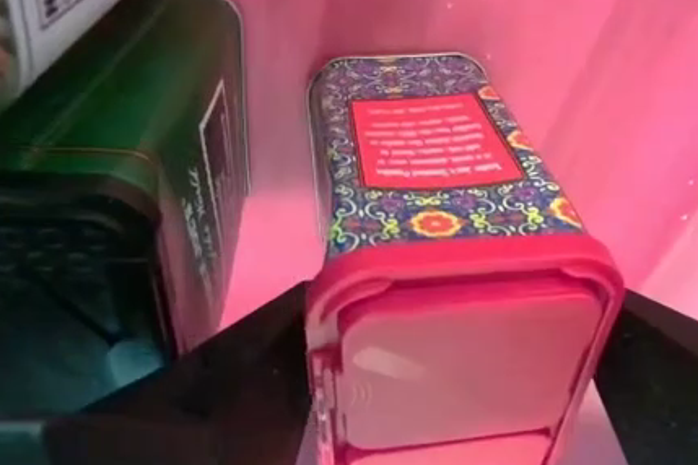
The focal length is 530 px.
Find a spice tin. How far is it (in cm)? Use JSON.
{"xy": [433, 169], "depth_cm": 9.2}
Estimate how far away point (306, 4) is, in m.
0.123
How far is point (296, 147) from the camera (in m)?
0.145
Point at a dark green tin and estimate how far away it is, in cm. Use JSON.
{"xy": [93, 220], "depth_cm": 5.8}
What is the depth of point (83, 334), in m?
0.068
